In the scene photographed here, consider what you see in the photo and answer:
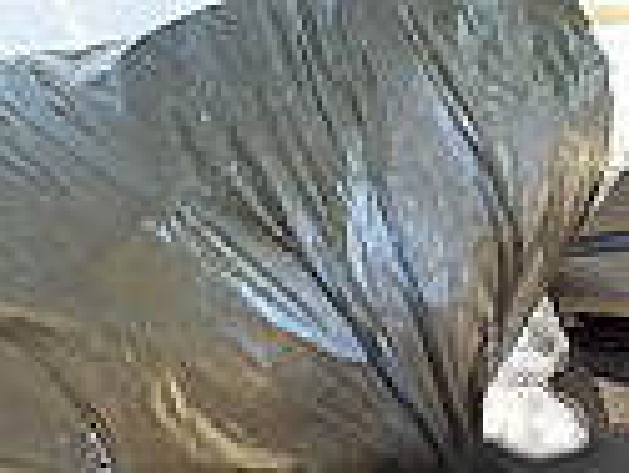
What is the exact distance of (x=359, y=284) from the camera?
0.120 m

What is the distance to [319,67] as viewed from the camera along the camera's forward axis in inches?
5.39

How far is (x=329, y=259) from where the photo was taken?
0.398ft

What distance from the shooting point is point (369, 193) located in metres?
0.124

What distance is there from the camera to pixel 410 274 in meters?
0.120

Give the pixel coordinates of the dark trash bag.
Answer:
[289,218]
